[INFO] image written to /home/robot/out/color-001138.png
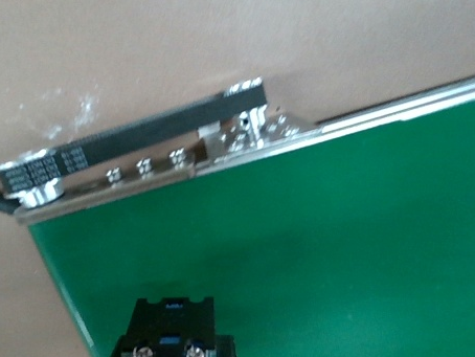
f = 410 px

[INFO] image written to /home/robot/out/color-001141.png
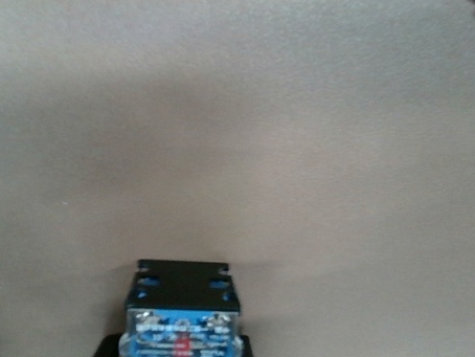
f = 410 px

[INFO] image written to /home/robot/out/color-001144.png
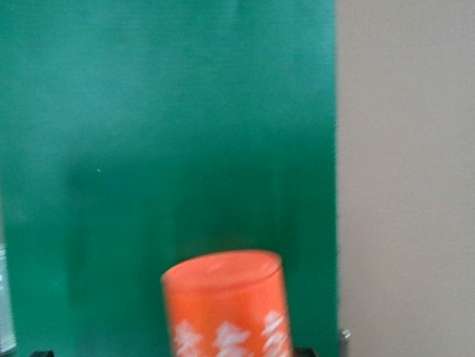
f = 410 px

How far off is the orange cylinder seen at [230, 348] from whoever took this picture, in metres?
Around 0.145 m.
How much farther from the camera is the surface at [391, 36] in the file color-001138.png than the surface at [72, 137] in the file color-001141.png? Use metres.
0.110 m.
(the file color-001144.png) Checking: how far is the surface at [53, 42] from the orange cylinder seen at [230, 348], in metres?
Around 0.138 m.
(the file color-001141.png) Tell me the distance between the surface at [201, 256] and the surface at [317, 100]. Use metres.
Around 0.064 m.
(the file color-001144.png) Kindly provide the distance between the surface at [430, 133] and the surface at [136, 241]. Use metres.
Around 0.207 m.
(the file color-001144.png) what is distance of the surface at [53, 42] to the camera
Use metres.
Around 0.160 m.
